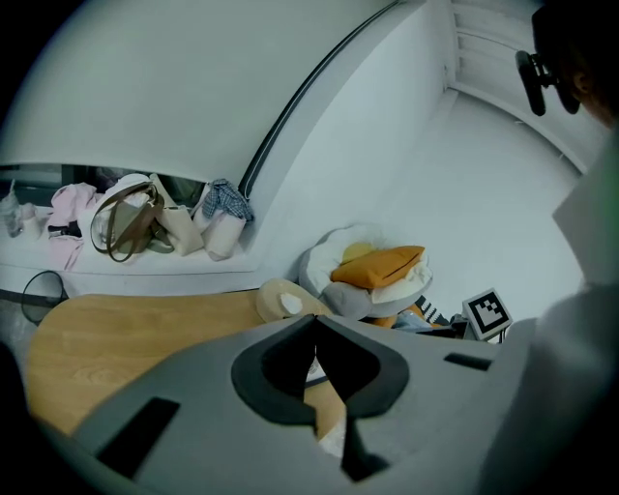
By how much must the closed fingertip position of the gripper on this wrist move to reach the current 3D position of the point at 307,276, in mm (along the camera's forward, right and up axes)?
(737, -37, -126)

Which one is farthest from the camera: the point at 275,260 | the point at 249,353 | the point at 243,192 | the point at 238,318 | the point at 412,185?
the point at 412,185

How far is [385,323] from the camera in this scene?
649 millimetres

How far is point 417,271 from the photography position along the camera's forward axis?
711 mm

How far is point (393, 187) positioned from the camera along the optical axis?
1.202m

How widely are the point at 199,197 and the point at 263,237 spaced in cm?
53.4

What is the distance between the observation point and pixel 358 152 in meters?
0.710

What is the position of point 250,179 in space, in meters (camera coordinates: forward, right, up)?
(0.705, -0.325, 0.354)

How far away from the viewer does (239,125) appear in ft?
1.687

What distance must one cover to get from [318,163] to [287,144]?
164 mm

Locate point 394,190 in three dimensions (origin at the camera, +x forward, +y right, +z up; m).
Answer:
(1.199, 0.755, 0.506)

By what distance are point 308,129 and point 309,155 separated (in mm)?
108

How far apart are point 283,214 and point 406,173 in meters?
1.209

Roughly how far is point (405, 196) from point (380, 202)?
0.770 feet

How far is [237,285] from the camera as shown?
2.656 feet

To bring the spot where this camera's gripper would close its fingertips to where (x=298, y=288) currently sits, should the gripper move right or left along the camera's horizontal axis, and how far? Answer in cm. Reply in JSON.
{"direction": "left", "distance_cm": 5.8}

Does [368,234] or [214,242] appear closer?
[214,242]

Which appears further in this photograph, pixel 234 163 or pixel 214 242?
pixel 234 163

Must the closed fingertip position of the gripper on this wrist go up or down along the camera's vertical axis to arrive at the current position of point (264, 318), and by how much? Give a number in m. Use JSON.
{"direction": "down", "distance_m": 0.176}

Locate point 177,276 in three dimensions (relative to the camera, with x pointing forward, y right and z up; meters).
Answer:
(0.506, -0.597, -0.139)

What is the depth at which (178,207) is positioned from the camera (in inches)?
14.16

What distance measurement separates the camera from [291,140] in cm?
55.2

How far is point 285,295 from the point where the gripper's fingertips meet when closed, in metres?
0.335

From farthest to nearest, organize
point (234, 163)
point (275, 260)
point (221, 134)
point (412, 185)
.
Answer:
point (412, 185) → point (275, 260) → point (234, 163) → point (221, 134)

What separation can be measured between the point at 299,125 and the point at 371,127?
41.4 cm

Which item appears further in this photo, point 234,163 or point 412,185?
point 412,185

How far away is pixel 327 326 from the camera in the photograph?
3.48 inches
